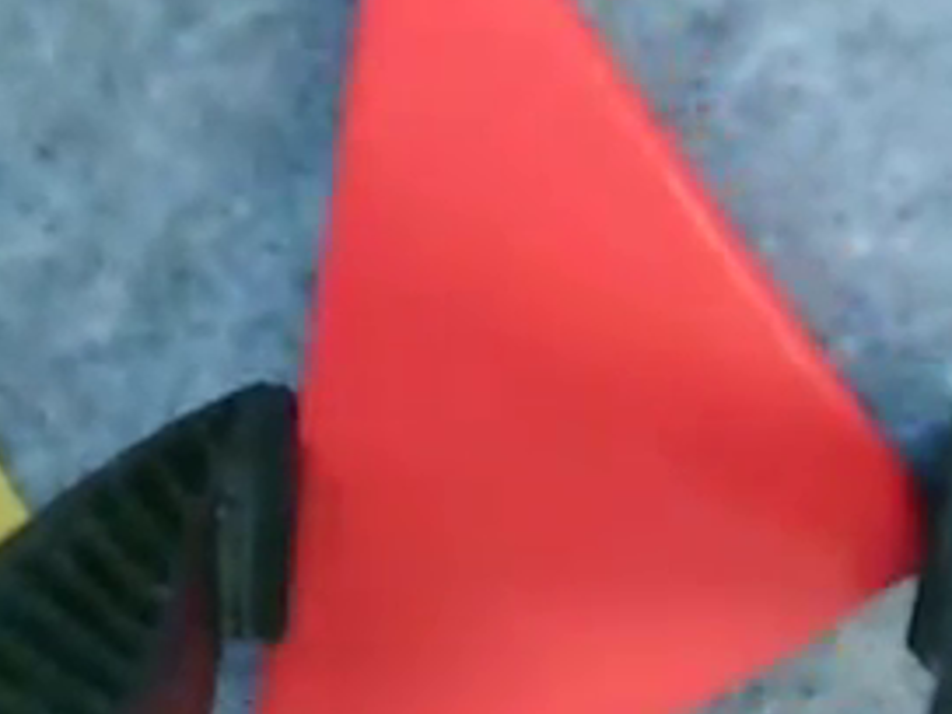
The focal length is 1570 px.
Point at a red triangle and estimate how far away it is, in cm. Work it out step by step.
Location: (593, 481)
Opposite edges: (305, 377), (897, 463)
Size in the image = √((897 − 305)² + (463 − 377)²) = 598 px
Actual size ≈ 4.2 cm
Distance = focal length × actual size / size in the image = 1570 × 4.2 / 598 = 11.0 cm
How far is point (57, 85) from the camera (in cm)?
11.4
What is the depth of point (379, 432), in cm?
11.1
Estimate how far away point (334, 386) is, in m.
0.110
